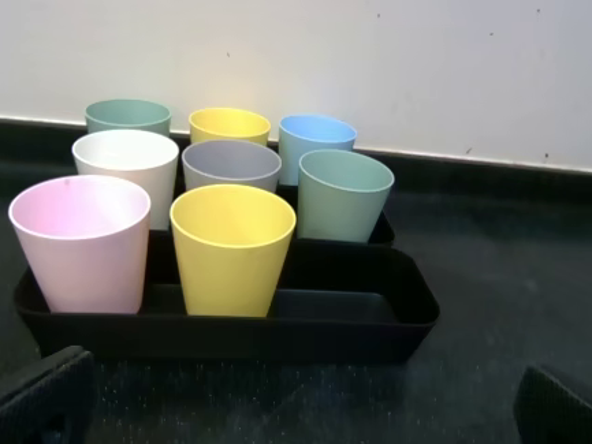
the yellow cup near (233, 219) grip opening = 7 cm
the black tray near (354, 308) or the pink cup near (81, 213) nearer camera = The pink cup
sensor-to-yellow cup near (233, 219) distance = 31 cm
